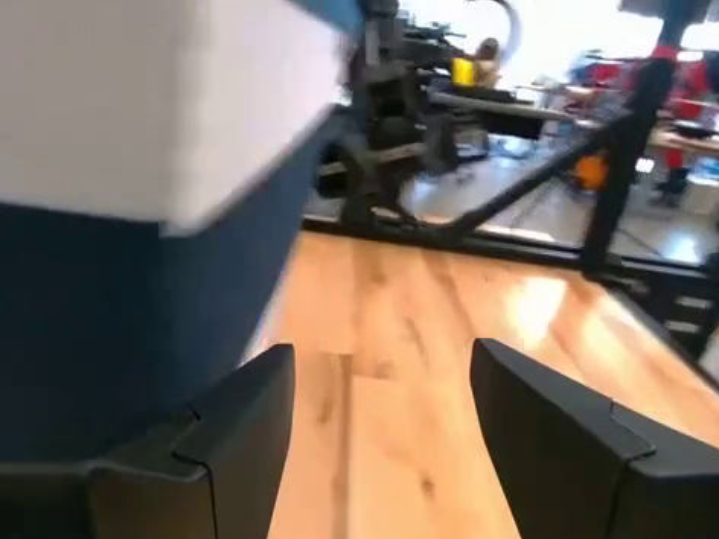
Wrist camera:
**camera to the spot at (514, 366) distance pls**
about 3.4 in

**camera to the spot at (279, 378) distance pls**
about 3.3 in

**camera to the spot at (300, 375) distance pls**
about 15.2 in

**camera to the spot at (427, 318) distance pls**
about 20.1 in

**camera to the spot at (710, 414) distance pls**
about 17.2 in

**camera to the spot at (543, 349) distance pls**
about 19.4 in

